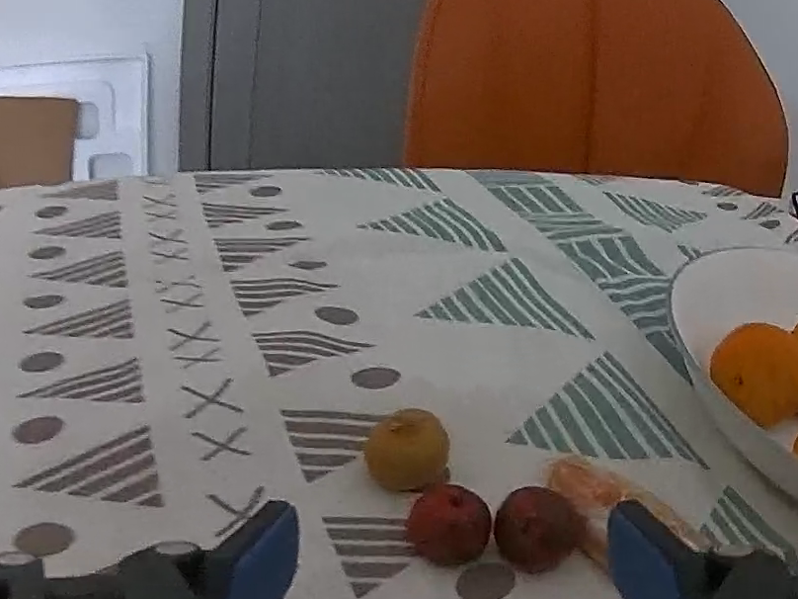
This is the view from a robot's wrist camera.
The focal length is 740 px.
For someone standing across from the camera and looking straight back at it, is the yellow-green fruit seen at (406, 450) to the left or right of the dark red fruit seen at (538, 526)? right
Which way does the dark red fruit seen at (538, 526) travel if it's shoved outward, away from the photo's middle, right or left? right
